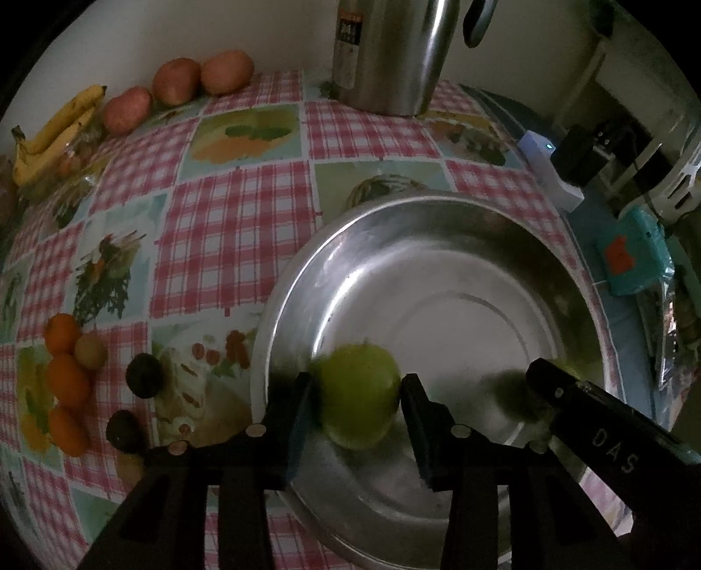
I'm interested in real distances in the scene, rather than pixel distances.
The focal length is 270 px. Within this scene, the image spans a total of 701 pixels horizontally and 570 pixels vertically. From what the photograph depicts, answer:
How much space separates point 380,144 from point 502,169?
0.451ft

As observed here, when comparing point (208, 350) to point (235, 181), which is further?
point (235, 181)

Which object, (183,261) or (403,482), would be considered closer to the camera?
(403,482)

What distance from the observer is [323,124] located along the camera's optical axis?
222 millimetres

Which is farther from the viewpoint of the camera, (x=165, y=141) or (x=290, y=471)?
(x=165, y=141)

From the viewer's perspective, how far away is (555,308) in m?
0.167

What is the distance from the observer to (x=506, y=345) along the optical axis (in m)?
0.163

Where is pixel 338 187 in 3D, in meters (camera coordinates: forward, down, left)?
(0.193, -0.093, 0.013)

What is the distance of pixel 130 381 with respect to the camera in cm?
11.2

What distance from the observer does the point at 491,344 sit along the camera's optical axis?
0.534ft

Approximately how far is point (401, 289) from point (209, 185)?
0.177m

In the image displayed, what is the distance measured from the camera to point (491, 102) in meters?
0.301

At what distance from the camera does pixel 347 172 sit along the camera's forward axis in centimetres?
19.9

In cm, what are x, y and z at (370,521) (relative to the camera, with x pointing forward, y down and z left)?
(10.8, 11.1, -0.8)

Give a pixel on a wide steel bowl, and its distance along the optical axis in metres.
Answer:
[438,202], 0.158 metres

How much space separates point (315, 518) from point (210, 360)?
10.4cm

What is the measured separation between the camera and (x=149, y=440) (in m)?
0.117

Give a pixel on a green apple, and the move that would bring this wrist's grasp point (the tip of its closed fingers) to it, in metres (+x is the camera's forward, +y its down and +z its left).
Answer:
(357, 404), offset (-0.029, 0.003, -0.001)

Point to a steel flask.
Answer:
(390, 53)

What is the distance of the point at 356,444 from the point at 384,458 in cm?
3.5
